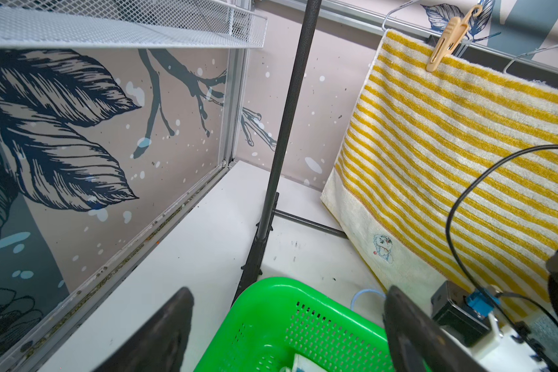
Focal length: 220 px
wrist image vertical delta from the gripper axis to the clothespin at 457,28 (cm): 11 up
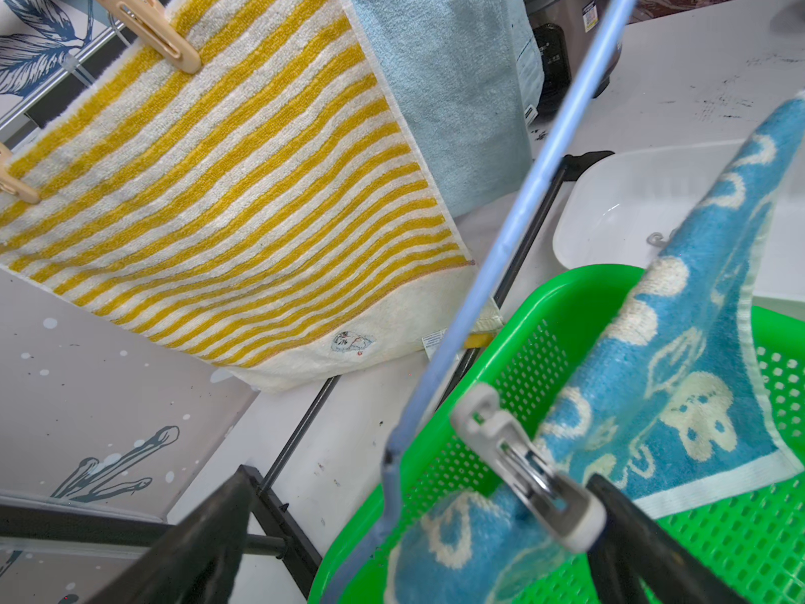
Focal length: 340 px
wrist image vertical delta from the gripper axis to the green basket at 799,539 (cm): 14 down
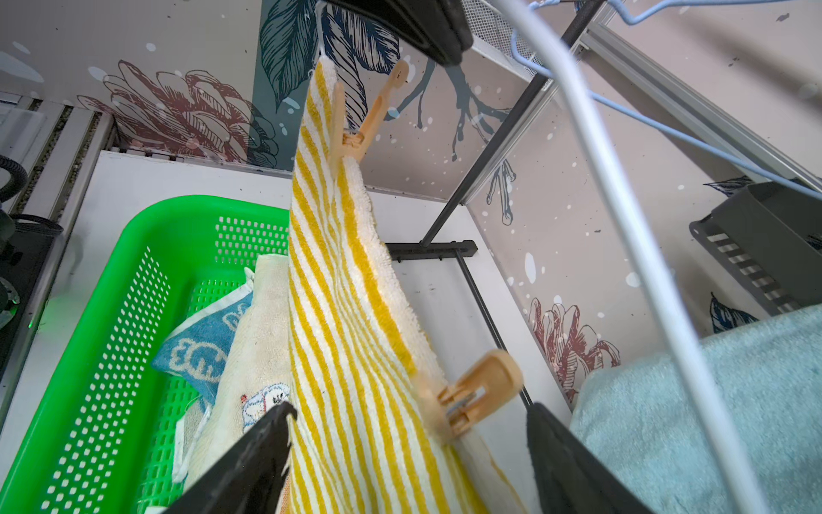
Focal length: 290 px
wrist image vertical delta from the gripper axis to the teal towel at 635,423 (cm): 21 down
